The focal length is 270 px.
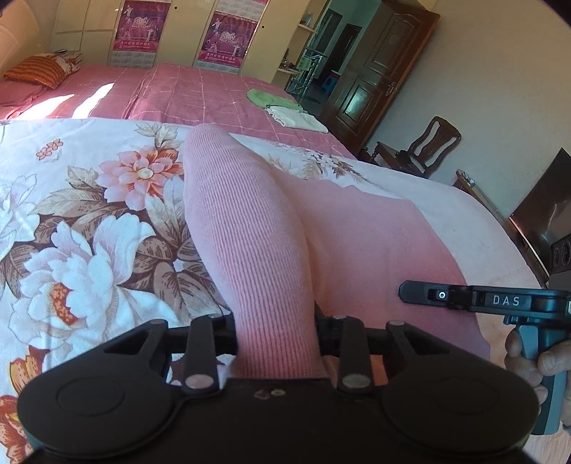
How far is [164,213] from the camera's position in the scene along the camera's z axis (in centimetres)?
19.4

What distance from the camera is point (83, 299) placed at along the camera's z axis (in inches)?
4.77

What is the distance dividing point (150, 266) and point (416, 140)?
2556 mm

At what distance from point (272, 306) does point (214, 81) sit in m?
1.538

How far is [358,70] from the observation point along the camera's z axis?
262.8 cm

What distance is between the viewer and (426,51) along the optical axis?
75.33 inches

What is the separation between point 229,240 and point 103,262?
9.8 centimetres

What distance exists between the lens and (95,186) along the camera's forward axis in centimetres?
18.1

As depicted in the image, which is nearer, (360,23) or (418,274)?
(418,274)

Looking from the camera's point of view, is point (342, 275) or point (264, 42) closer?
point (342, 275)

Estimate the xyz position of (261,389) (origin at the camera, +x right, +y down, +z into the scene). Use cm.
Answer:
(-0.6, 3.8, 5.7)

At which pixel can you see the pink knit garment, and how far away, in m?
(257, 228), 0.120 m

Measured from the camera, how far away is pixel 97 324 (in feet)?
0.380

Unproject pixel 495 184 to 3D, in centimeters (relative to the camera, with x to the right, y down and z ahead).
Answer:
(160.5, -38.1, 154.8)

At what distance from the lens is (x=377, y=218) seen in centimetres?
22.9

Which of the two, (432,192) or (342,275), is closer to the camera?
(342,275)

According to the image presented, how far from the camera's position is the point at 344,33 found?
4.258 metres

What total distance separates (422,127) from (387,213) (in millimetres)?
2422
